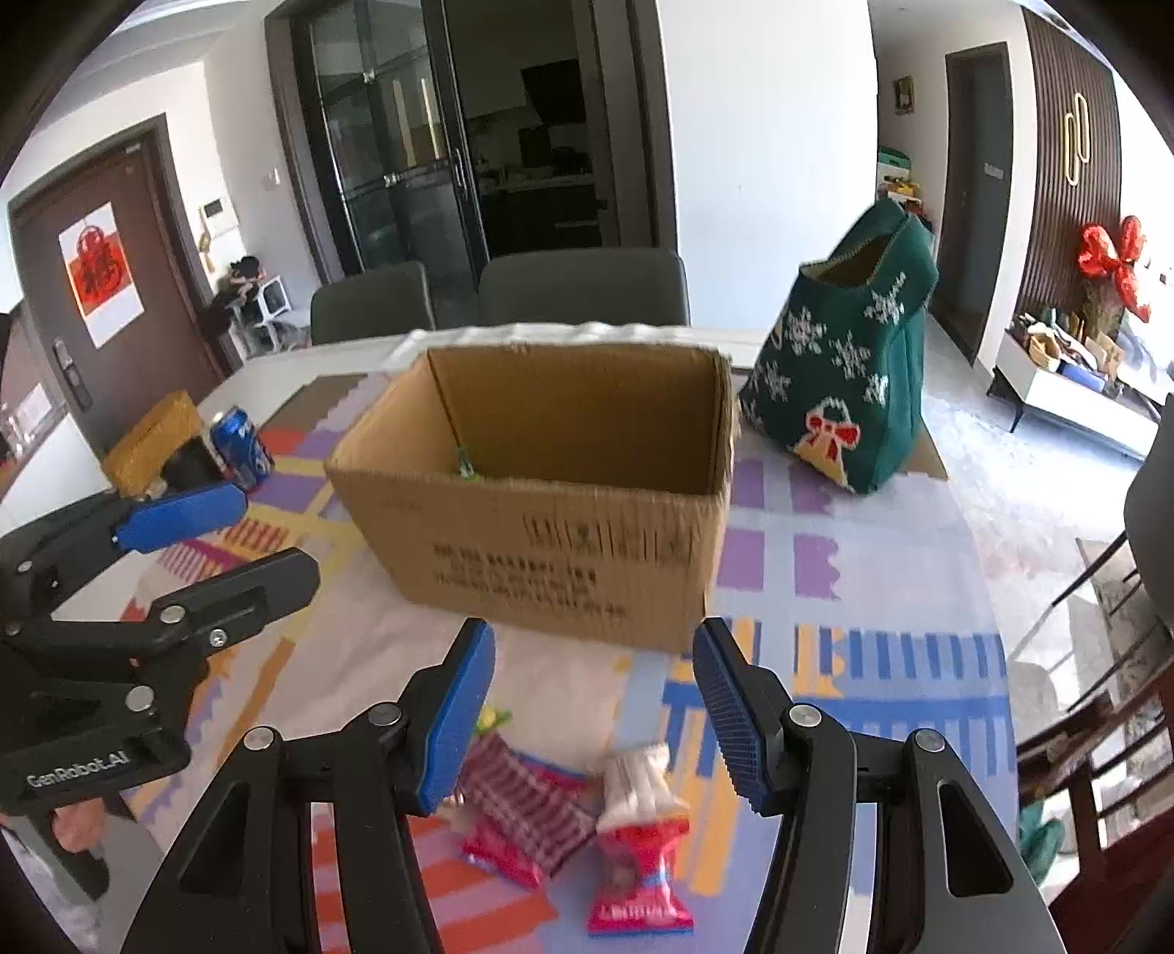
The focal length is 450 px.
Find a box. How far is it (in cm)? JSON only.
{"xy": [588, 521], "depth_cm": 20.6}
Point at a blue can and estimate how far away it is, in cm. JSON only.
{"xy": [234, 435], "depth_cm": 43.2}
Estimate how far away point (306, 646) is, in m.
0.318
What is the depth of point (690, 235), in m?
1.153
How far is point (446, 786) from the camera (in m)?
0.072
